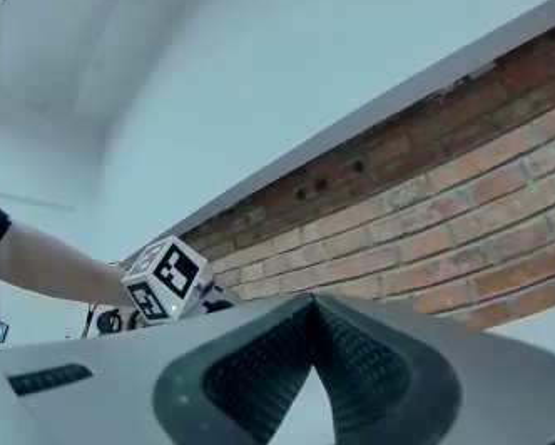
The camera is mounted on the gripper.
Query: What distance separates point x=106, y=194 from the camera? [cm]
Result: Point x=106, y=194 is at a depth of 204.3 cm.
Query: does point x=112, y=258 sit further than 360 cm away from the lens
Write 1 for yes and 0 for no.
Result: 0
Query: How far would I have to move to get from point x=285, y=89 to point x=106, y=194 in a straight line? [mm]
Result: Point x=285, y=89 and point x=106, y=194 sit about 2100 mm from each other.
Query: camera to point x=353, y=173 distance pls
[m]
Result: Seen from the camera, point x=353, y=173 lies at a depth of 0.609 m.
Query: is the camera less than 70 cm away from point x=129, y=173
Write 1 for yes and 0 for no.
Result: 0
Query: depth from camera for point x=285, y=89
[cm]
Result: The range from the camera to point x=285, y=89 is 60.4 cm.
